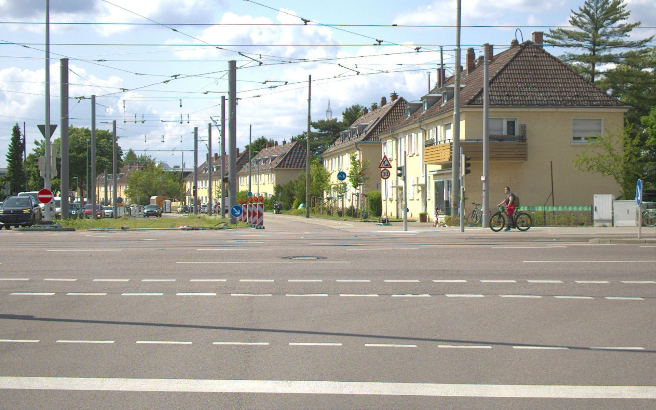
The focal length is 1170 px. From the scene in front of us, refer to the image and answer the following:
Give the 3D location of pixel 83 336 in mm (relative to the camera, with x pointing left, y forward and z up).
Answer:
(2391, 11530, -1321)

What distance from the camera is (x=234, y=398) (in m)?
8.28

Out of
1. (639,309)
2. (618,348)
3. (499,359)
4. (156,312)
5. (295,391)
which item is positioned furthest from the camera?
(639,309)

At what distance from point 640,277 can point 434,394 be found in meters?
10.1

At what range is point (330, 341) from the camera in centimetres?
1136

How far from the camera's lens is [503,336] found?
11.9 meters

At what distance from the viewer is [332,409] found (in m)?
8.09

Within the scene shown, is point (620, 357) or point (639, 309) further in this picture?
point (639, 309)

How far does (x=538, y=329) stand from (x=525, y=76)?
53298 millimetres

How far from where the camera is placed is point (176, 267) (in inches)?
746

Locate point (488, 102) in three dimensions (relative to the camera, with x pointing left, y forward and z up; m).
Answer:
(-8.74, 63.02, 5.26)

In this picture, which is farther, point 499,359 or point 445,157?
point 445,157

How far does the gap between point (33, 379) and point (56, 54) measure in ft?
138

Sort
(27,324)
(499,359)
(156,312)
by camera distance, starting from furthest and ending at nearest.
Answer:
1. (156,312)
2. (27,324)
3. (499,359)

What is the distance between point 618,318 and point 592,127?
51767 millimetres

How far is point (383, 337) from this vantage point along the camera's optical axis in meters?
11.7

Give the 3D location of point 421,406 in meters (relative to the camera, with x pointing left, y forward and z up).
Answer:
(-0.67, 8.22, -1.44)

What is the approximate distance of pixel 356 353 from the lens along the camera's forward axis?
1062 cm

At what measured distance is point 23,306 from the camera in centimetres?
1384

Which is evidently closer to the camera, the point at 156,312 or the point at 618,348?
the point at 618,348

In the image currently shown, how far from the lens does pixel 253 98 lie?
2050 inches

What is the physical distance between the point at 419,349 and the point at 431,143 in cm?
6431

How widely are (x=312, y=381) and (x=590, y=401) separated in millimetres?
2121
